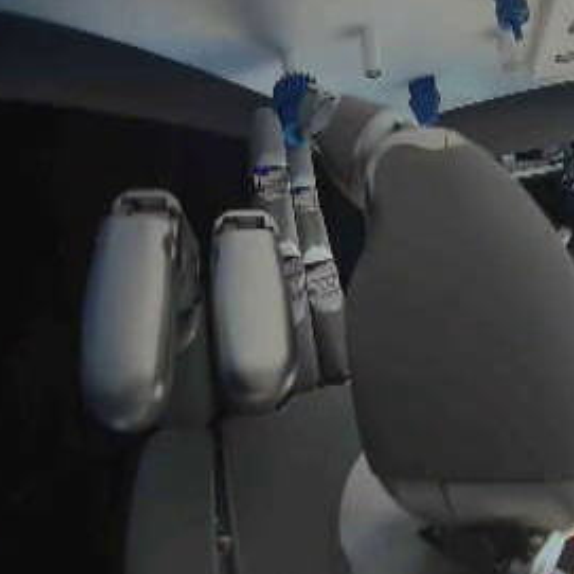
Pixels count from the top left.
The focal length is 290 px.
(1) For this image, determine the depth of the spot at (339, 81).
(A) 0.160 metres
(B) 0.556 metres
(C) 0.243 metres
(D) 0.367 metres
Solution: A
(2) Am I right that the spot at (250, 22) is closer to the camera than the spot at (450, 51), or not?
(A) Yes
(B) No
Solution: A
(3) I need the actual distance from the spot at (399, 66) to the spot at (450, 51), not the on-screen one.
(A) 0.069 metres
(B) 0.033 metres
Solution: B
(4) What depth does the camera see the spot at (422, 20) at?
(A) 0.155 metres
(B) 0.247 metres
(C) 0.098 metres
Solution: C
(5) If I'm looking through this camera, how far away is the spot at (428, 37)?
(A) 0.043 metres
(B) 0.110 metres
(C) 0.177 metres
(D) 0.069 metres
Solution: B
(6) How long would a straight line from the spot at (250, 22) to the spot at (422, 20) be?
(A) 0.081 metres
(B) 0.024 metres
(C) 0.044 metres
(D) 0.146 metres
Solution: A
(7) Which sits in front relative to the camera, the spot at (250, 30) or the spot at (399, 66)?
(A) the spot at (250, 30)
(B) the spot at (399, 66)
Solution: A
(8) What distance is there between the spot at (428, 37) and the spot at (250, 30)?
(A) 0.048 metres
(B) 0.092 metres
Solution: B
